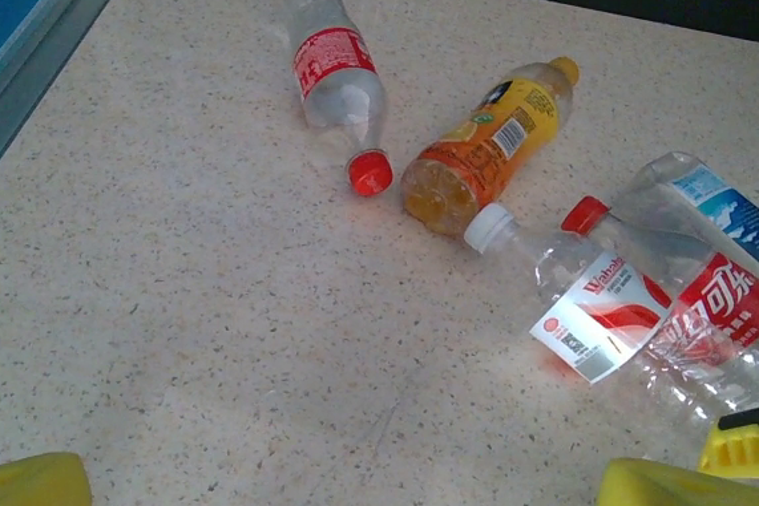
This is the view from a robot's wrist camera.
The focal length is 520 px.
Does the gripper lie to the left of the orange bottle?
yep
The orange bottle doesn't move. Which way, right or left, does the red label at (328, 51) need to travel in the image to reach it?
right
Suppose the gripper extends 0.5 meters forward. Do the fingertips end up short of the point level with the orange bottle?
nope
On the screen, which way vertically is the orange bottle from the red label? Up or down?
down
